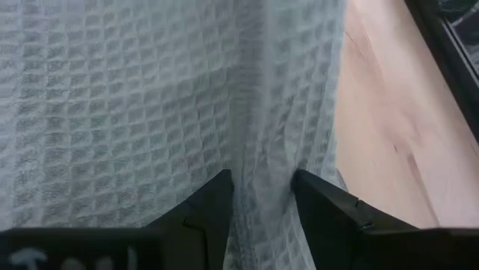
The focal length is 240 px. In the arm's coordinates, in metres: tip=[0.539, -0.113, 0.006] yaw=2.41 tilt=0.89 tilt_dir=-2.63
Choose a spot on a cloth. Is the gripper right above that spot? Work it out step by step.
Cloth: at (261, 180)
Spot straight below the gripper: (263, 177)
Error right in the picture ~ -0.005 m
Error up in the picture ~ -0.003 m
Picture right, in the arm's axes = (cos(yaw), sin(yaw)) = (cos(2.41), sin(2.41)) = (-0.744, 0.668)
Picture up, in the arm's axes = (-sin(yaw), cos(yaw)) = (-0.668, -0.744)
Move = error right * picture right + error up * picture up = -0.005 * (-0.744, 0.668) + (-0.003) * (-0.668, -0.744) = (0.006, -0.001) m
Goal = tip + move = (0.539, -0.113) + (0.006, -0.001) = (0.545, -0.114) m
Length of the move = sqrt(0.006**2 + (-0.001)**2) = 0.006 m
Lined up (within 0.02 m)? 0.006 < 0.02, so yes
